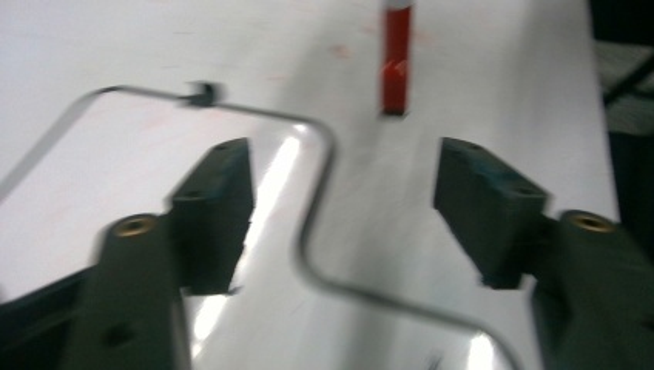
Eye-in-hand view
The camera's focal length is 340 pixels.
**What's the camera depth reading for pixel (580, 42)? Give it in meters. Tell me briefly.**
Pixel (580, 42) sits 0.21 meters from the camera.

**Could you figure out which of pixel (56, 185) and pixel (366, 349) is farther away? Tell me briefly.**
Of pixel (56, 185) and pixel (366, 349), the more remote from the camera is pixel (56, 185).

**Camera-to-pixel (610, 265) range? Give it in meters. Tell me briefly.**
Pixel (610, 265) sits 0.06 meters from the camera.

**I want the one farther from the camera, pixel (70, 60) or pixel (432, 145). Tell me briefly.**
Between pixel (70, 60) and pixel (432, 145), the one lying at greater depth is pixel (70, 60).

